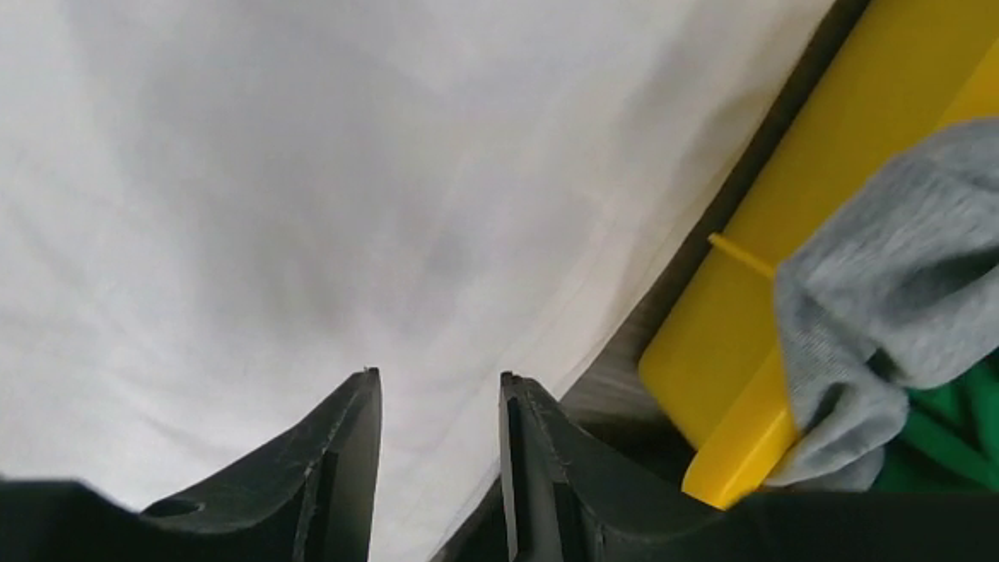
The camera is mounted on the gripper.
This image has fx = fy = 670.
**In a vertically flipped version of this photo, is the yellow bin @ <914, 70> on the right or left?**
right

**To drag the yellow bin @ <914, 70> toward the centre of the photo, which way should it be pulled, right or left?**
left

